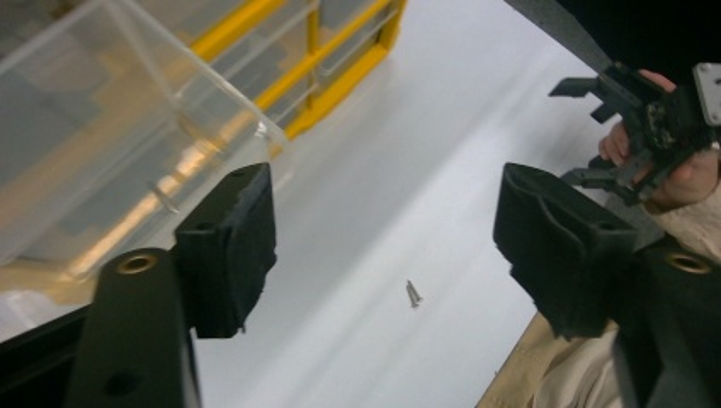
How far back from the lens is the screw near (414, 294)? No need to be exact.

40 cm

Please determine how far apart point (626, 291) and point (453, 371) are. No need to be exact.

36 cm

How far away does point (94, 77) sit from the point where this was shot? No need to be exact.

13 cm

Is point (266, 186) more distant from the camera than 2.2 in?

yes

